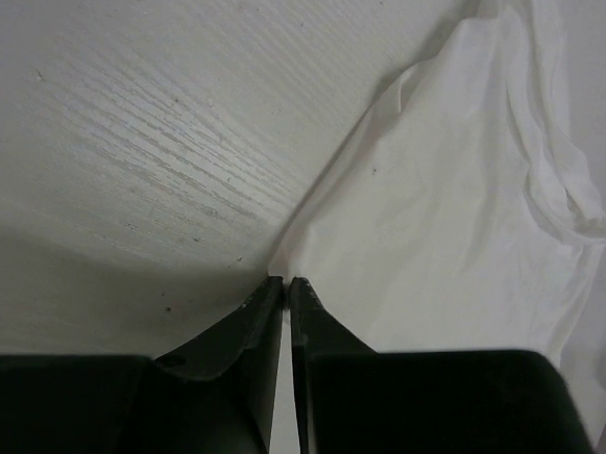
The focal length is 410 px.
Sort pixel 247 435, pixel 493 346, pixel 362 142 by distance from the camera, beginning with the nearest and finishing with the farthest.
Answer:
1. pixel 247 435
2. pixel 362 142
3. pixel 493 346

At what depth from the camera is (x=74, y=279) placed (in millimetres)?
108

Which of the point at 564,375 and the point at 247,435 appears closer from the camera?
the point at 247,435

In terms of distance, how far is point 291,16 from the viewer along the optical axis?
13.5 cm

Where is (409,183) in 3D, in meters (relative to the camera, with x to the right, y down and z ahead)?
(0.048, -0.019, 0.184)

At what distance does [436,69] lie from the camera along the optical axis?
0.594 feet

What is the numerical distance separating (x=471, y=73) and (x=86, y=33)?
0.17 metres

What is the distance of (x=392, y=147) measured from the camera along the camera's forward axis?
6.74 inches

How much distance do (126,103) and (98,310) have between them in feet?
0.19

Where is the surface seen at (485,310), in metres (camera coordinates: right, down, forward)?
(0.119, 0.055, 0.263)

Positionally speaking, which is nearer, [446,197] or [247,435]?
[247,435]

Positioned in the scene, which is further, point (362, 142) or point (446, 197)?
point (446, 197)

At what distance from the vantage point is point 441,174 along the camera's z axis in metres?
0.20

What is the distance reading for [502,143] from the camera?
228mm

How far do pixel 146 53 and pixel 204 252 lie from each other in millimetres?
60

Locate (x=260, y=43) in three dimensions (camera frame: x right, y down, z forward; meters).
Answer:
(-0.014, -0.058, 0.130)

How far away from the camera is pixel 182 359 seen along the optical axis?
0.07 metres

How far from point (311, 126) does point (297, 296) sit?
63 millimetres

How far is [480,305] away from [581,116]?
0.17 m

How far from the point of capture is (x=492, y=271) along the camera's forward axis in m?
0.26

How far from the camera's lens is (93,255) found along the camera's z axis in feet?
0.36

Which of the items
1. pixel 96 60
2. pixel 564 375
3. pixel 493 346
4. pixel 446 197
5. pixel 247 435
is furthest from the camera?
pixel 564 375

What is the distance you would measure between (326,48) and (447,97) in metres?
0.07
